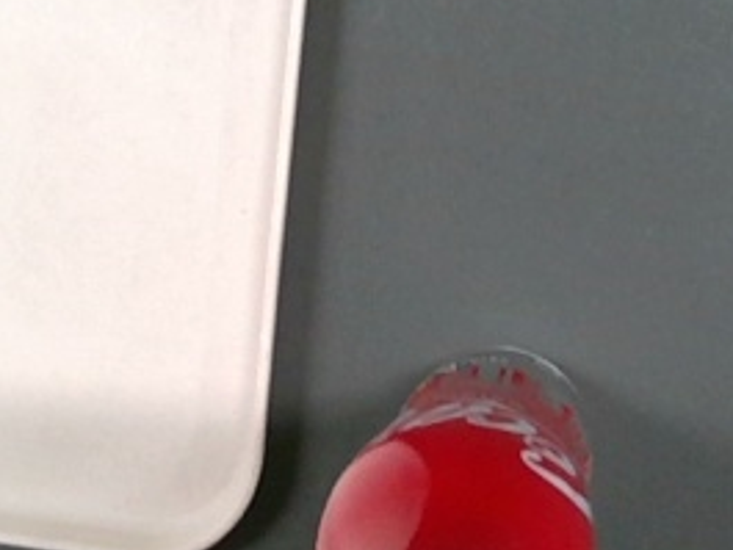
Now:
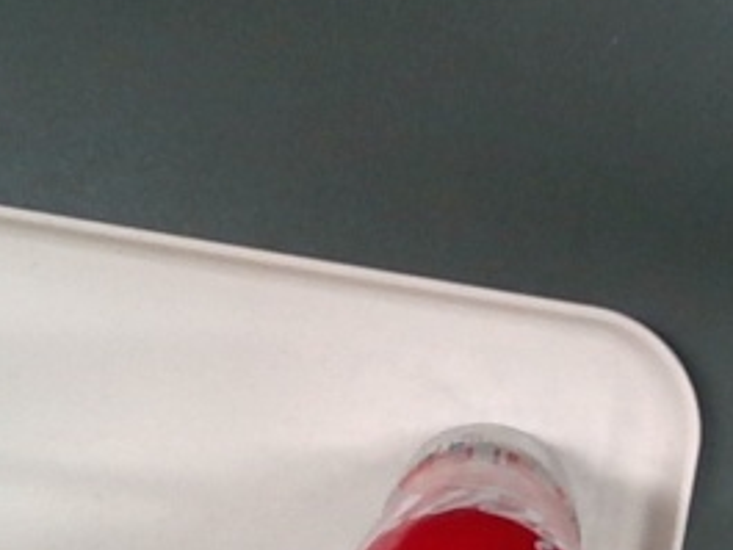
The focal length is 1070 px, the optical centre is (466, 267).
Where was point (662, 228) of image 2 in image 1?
out of view
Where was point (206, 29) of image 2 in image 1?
out of view
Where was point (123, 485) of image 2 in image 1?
out of view
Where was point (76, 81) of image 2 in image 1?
out of view
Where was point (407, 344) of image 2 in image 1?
out of view
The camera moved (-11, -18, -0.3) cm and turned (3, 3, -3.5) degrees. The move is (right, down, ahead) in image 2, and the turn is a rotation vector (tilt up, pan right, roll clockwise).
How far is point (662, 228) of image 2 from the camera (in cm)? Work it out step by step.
Match in image 1: out of view, so can't triangulate
Depth ≈ 30.3 cm
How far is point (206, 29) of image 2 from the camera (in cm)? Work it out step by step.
Match in image 1: out of view, so can't triangulate
Depth ≈ 30.4 cm
